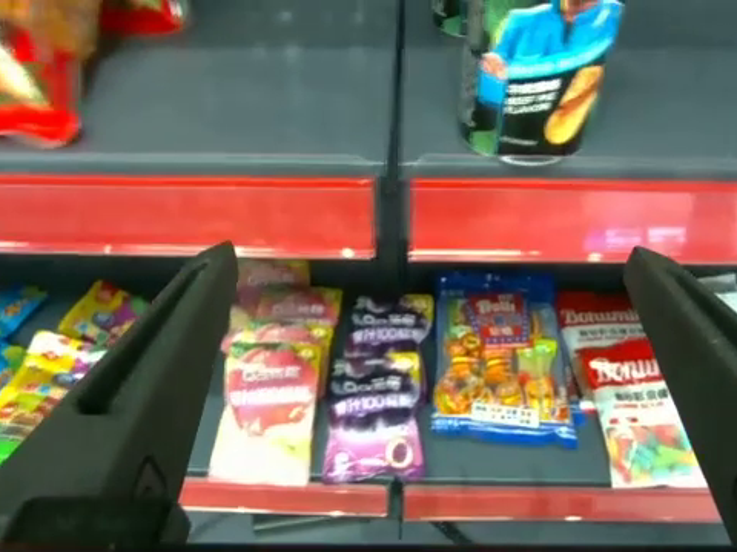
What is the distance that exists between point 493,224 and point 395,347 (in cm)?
41.2

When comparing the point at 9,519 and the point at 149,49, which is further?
the point at 149,49

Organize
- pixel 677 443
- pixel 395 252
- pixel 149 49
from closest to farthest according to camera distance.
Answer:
pixel 395 252
pixel 149 49
pixel 677 443

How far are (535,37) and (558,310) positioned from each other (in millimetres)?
530

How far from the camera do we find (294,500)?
0.546m

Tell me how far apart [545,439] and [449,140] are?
16.10 inches

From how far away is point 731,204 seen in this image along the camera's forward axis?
0.743 feet

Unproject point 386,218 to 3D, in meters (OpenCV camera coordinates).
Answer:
(0.009, -0.028, 0.250)

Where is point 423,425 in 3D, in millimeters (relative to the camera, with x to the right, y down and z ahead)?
(62, 172, 569)

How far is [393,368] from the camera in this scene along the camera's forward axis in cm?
61.4

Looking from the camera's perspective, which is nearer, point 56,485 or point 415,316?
point 56,485

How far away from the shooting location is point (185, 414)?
0.095m

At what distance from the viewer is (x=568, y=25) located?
0.626 ft

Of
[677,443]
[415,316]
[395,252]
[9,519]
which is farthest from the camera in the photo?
[415,316]

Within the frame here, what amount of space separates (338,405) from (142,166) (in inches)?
15.70

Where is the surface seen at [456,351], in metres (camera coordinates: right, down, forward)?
(0.106, 0.093, 0.602)

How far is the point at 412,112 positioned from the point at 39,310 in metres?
0.687

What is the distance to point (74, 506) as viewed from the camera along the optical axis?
2.52 inches

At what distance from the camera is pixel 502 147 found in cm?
23.5

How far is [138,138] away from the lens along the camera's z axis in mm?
269

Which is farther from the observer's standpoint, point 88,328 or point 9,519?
point 88,328

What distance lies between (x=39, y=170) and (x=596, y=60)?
26.7cm

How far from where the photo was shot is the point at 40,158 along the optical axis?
0.858 ft
